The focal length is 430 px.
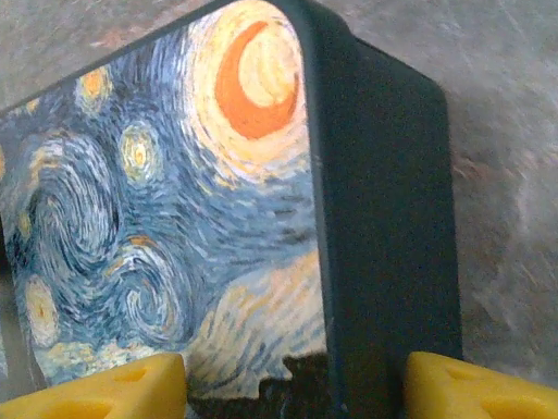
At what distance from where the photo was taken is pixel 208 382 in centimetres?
9.2

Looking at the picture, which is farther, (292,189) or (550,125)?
(550,125)

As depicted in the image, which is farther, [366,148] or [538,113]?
[538,113]

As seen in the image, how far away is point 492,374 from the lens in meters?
0.076

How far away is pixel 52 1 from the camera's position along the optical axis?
11.05 inches

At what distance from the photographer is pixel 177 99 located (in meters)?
0.090

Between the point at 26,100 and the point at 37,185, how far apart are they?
0.027m

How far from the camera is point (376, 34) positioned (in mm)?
140

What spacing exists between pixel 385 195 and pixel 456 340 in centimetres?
6.1

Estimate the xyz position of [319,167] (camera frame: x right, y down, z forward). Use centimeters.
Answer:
(0.7, -0.7, 7.1)

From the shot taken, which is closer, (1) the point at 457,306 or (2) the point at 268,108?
(2) the point at 268,108

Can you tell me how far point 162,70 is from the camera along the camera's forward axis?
0.092 m

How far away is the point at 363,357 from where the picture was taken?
78mm

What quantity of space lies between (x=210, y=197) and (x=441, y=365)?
56 millimetres

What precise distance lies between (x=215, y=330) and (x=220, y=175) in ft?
0.106

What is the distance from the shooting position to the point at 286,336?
0.078 metres

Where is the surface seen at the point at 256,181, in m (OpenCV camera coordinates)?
(-0.004, -0.005, 0.080)

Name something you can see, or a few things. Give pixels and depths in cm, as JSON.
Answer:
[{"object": "tin", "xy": [158, 206], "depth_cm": 9.8}]
